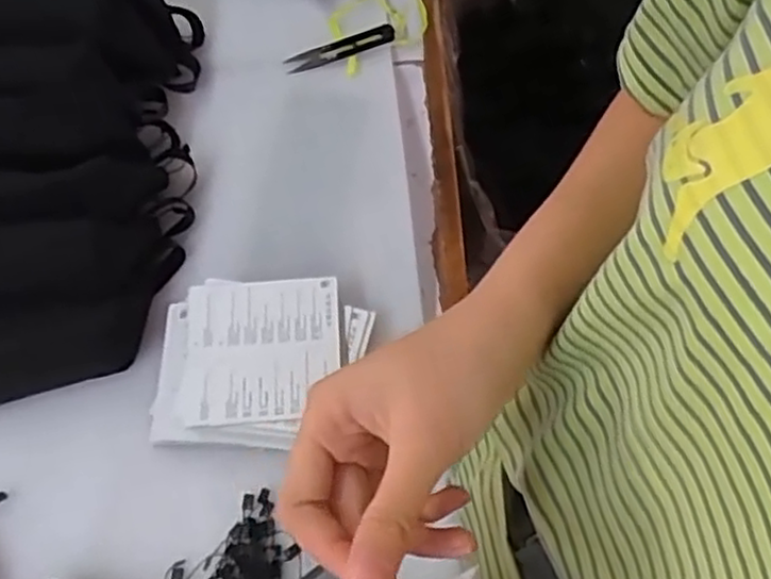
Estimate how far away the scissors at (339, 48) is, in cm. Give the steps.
Edge pixels: (287, 67), (396, 30)
Real size across the line of sight ≈ 10.3 cm
Apparent size = √((396 - 287)² + (67 - 30)²) = 115 px
Focal length ≈ 740 px
Depth = focal length · real size / apparent size = 740 · 10.3 / 115 = 66.3 cm
